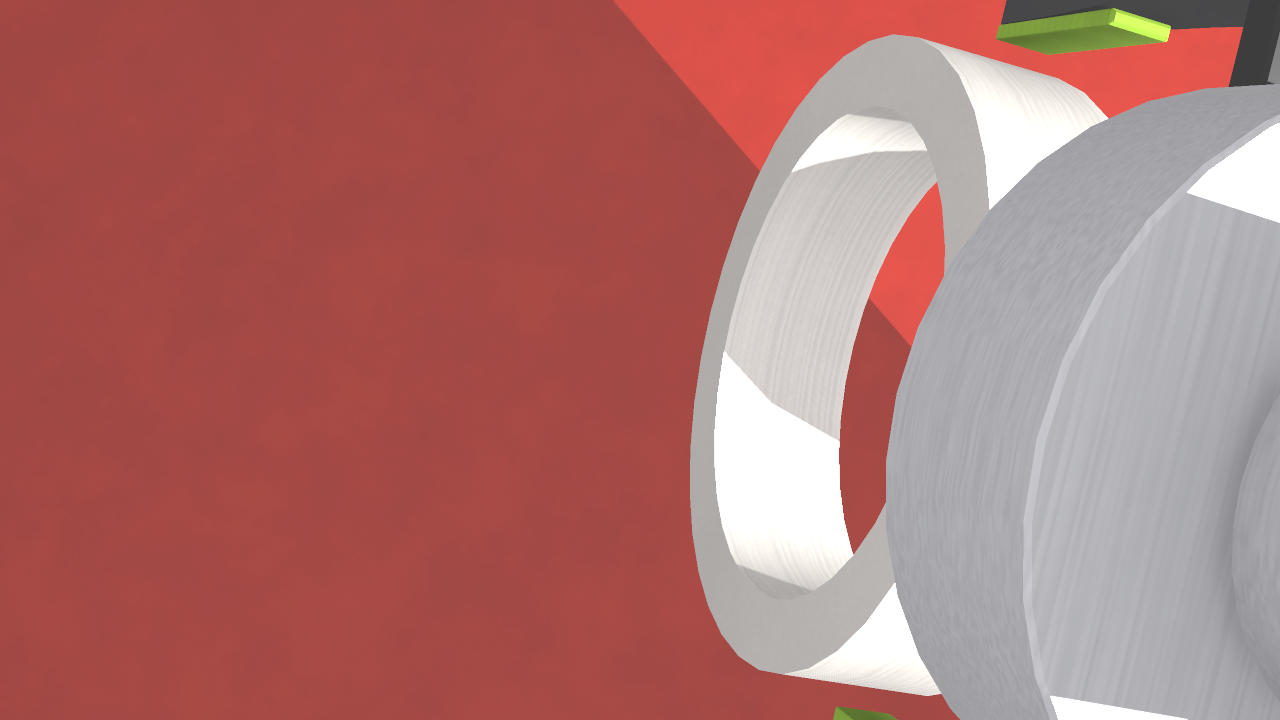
In terms of distance to the camera, between the spot at x=762, y=297 and the spot at x=610, y=346 the larger belongs to the spot at x=610, y=346.
In this image, the depth of the spot at x=694, y=580 is roughly 1.117 meters.
Measured in 3D, the distance from the spot at x=567, y=205 to the spot at x=840, y=102 is 0.918 meters.
The spot at x=760, y=146 has a depth from the camera of 1.176 meters.
